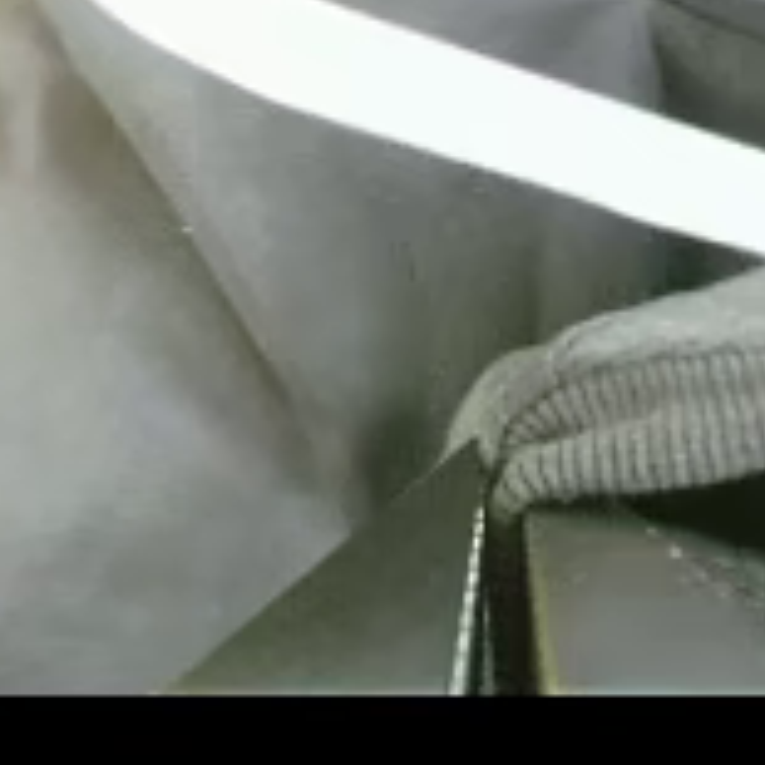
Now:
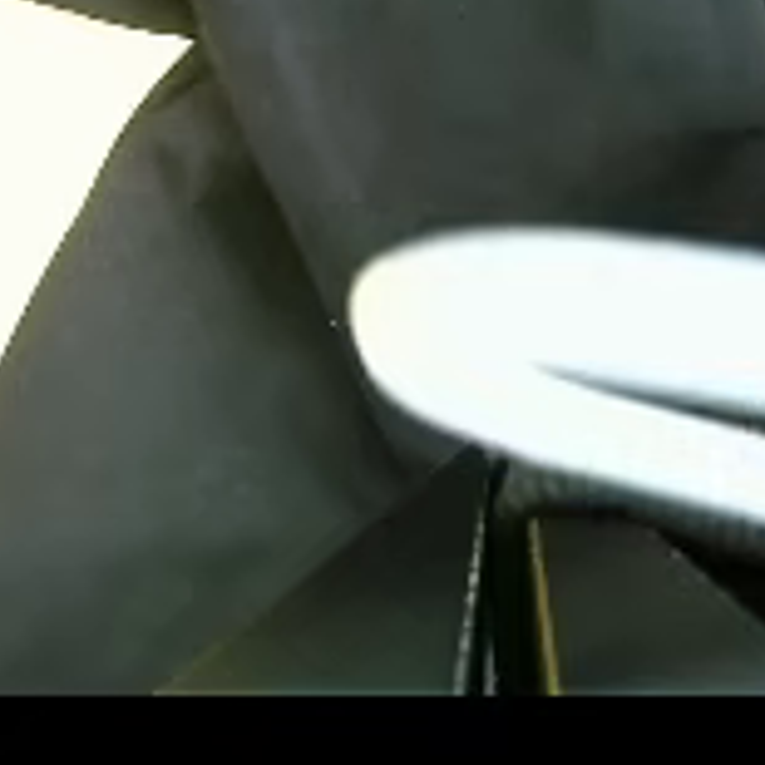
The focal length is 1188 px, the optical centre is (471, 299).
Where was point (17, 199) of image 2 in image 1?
out of view
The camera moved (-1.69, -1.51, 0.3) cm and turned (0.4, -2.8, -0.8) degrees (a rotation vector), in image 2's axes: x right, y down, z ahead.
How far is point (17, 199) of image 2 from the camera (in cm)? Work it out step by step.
Match in image 1: out of view, so can't triangulate
Depth: about 27.0 cm
